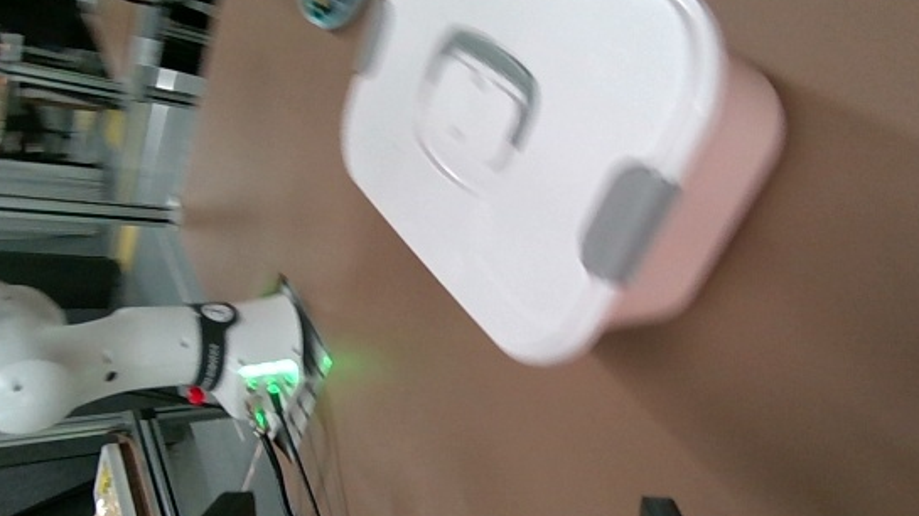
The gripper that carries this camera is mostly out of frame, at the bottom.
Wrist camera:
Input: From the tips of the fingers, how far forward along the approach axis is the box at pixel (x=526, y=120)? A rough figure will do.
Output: 10 inches
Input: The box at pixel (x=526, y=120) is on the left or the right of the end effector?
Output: right
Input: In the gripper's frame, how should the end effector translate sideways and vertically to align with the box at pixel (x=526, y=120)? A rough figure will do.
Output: 1 inch right, 5 inches up
